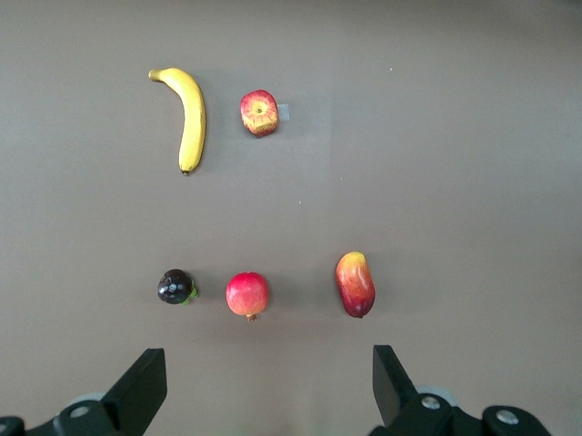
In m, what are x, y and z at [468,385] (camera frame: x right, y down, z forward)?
(0.354, 0.332, 0.708)

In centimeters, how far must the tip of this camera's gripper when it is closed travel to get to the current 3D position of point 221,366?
58.5

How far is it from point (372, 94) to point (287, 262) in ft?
1.152

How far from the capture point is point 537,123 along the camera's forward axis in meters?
0.662

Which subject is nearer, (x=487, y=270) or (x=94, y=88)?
(x=94, y=88)

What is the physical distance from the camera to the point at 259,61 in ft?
2.096

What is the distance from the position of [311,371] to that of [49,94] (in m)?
0.714

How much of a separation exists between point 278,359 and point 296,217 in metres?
0.282

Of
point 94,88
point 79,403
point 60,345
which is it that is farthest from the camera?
point 60,345

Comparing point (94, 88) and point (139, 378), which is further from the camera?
point (94, 88)

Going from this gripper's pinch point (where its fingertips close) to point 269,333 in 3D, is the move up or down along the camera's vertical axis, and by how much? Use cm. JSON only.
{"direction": "down", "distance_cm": 15.6}

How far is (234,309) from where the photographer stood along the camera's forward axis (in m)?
0.621

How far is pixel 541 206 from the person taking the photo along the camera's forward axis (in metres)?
0.677

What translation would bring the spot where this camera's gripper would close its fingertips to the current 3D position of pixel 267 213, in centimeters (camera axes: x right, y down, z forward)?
(-3.9, -7.9, 50.0)

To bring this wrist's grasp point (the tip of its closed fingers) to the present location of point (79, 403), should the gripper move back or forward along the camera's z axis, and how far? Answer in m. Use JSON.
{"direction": "back", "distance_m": 0.049}

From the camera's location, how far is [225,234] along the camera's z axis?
666 millimetres

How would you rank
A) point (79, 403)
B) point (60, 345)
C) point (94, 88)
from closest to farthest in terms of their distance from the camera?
point (79, 403)
point (94, 88)
point (60, 345)

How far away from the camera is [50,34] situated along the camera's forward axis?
0.624 m

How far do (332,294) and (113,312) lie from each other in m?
0.423

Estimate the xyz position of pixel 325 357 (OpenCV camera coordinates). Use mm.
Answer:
(62, 268, 694)

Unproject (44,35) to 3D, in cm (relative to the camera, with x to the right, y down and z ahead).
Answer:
(-44.5, -33.2, 62.4)

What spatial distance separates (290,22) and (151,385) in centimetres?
65.4

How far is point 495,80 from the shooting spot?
0.653 meters

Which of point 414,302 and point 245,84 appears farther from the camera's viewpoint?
point 414,302

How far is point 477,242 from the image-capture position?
68.0cm

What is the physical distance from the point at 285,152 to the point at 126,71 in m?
0.323

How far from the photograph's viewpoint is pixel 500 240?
2.232ft
